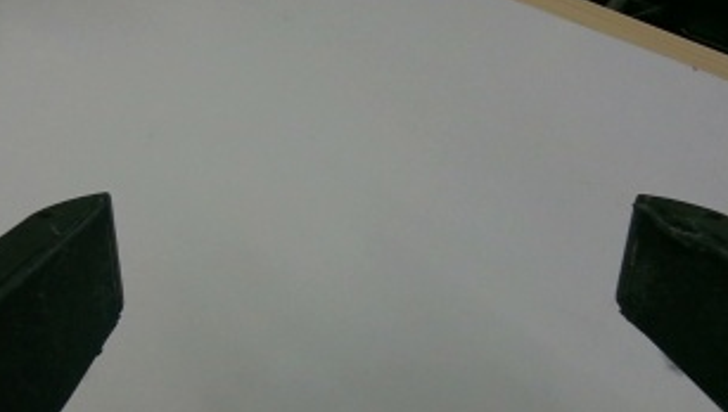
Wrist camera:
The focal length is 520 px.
[INFO] camera depth of the spot at pixel (x=373, y=62): 310mm
[INFO] range the spot at pixel (x=318, y=349) to the spot at pixel (x=186, y=406): 48mm
[INFO] the spot at pixel (x=186, y=406) depth: 168mm
[INFO] the spot at pixel (x=318, y=349) distance to camera: 187mm
[INFO] est. distance the spot at pixel (x=579, y=408) to the spot at pixel (x=456, y=129): 146mm
